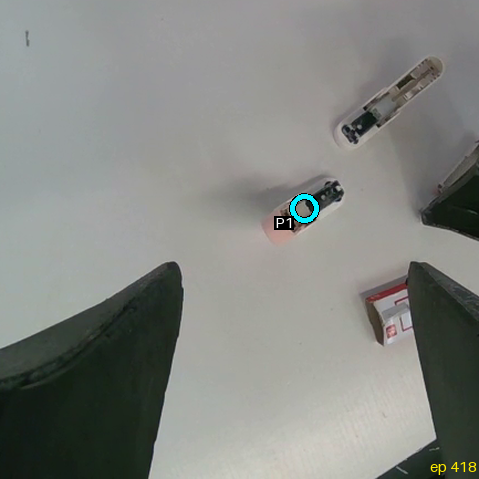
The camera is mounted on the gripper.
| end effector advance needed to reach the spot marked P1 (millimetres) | 167 |
